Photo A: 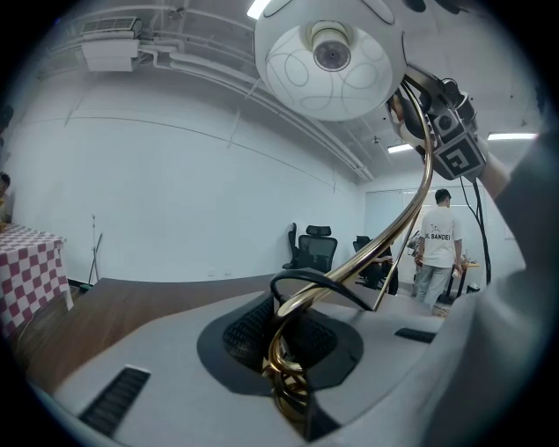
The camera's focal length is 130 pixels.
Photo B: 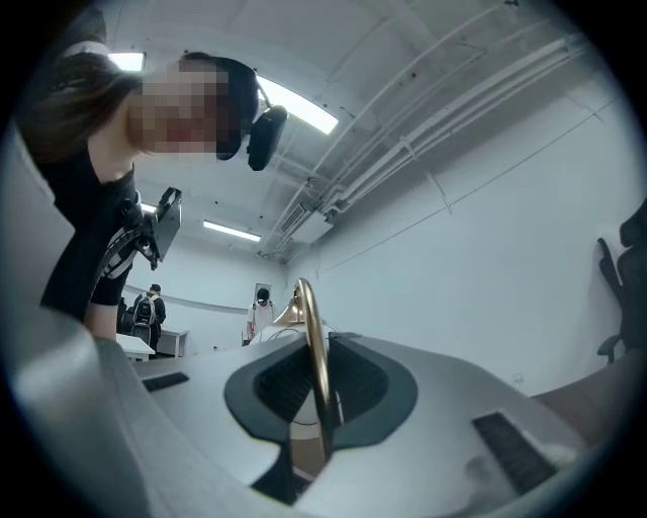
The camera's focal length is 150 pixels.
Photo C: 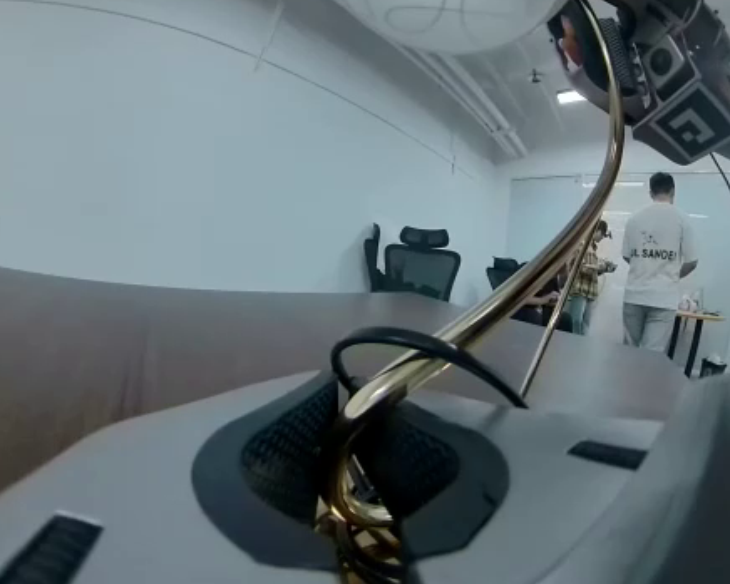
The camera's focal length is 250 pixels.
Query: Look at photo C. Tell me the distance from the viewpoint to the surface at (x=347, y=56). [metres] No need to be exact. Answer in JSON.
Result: {"estimate_m": 1.5}
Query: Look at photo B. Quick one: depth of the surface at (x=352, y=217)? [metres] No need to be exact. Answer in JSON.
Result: {"estimate_m": 2.6}
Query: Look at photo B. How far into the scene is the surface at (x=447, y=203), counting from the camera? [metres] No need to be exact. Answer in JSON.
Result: {"estimate_m": 1.3}
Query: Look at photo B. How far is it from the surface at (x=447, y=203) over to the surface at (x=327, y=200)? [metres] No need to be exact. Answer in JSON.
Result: {"estimate_m": 1.6}
